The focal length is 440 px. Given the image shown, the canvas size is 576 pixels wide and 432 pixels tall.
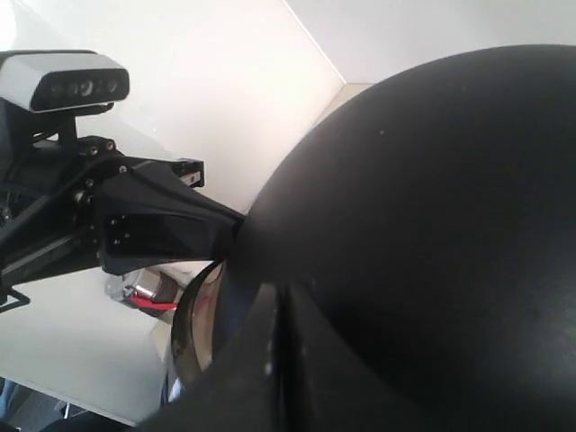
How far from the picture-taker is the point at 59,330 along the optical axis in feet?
2.39

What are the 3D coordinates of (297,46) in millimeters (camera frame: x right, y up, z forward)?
(22, 315, 927)

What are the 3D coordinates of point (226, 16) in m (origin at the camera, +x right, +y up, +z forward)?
(-0.113, 0.338, 0.835)

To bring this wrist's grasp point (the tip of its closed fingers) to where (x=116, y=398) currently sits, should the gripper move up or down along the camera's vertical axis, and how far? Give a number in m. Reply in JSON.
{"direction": "down", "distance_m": 0.330}

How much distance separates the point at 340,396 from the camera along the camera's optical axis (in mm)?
69

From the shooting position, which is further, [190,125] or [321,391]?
[190,125]

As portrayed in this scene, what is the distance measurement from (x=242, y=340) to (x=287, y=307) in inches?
0.75

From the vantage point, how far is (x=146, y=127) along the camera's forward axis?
31.41 inches

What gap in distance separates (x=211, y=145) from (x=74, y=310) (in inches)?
14.87

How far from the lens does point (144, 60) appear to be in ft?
2.55

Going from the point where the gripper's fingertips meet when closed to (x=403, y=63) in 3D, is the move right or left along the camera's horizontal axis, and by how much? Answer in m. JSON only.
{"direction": "right", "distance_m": 0.213}

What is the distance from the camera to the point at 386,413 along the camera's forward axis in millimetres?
64

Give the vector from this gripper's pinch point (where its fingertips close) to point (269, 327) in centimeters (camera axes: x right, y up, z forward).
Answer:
(-0.3, 0.5, -2.8)

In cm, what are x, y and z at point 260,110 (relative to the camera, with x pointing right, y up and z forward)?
(-5.4, 18.0, 91.2)

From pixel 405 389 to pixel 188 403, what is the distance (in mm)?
55

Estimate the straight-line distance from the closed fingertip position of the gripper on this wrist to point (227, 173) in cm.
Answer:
79.7

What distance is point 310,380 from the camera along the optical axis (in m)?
0.07

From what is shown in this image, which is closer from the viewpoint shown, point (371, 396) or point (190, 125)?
point (371, 396)

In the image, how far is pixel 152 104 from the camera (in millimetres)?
795

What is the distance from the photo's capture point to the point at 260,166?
0.94 m

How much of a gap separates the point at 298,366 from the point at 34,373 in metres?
0.80

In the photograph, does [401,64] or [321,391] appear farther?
[401,64]

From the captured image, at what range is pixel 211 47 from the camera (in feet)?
2.73

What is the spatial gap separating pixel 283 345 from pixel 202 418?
39 millimetres

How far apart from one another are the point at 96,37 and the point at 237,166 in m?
0.34
